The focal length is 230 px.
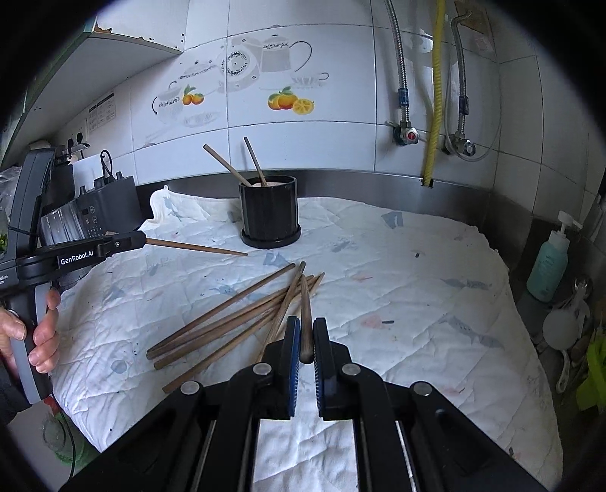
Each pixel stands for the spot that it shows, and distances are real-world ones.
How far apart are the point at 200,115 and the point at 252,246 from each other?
36.5 cm

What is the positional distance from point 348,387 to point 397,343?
176 mm

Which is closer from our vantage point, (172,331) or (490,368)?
(490,368)

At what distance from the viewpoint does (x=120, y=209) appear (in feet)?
1.399

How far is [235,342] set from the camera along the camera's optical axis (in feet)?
0.728

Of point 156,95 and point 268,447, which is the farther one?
point 156,95

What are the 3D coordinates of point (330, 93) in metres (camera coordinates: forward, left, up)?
(0.396, -0.055, 0.356)

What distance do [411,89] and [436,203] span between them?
0.873 feet

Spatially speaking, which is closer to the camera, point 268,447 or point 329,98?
point 268,447

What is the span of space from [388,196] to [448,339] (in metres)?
0.344

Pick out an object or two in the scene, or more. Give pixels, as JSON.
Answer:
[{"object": "soap pump bottle", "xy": [548, 260]}]

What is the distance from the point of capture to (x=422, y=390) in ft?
0.183

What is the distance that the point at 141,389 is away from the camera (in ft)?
0.532

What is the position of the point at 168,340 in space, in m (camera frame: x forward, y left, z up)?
(0.219, 0.152, -0.089)

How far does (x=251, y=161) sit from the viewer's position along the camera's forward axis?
1.629 feet

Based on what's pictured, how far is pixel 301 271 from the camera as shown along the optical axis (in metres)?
0.331

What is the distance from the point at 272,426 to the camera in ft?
0.486

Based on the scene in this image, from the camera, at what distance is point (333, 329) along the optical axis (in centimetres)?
24.3
